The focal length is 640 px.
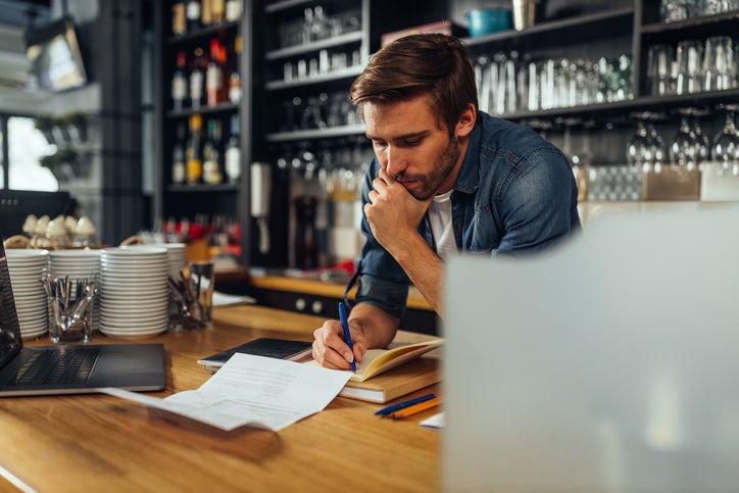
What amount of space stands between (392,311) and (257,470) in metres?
0.79

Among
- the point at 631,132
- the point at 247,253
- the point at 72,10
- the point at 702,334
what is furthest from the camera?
the point at 72,10

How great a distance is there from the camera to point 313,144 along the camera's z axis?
3.59 m

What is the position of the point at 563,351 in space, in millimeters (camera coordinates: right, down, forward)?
(141, 76, 462)

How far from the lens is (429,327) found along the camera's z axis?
257cm

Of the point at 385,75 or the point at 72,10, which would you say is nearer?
the point at 385,75

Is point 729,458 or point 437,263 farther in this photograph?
point 437,263

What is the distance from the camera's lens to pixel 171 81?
4.32 meters

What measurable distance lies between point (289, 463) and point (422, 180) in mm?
911

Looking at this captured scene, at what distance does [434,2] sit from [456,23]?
17.2 inches

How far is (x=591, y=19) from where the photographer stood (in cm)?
249

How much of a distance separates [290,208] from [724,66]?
2362 mm

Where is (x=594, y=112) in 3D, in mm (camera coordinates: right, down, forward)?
(878, -522, 2494)

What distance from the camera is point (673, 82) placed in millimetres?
2352

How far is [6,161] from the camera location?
6.63m

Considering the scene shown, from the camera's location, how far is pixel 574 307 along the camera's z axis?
0.46 m

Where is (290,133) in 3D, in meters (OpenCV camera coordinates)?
(-0.43, -0.62, 3.51)

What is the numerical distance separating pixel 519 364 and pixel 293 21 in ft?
11.9

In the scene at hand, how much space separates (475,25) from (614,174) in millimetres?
878

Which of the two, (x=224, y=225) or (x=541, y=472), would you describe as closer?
(x=541, y=472)

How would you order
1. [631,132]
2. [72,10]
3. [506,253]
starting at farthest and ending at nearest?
[72,10] > [631,132] > [506,253]

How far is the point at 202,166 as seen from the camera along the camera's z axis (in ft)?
13.7

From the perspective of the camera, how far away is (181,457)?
0.75 meters
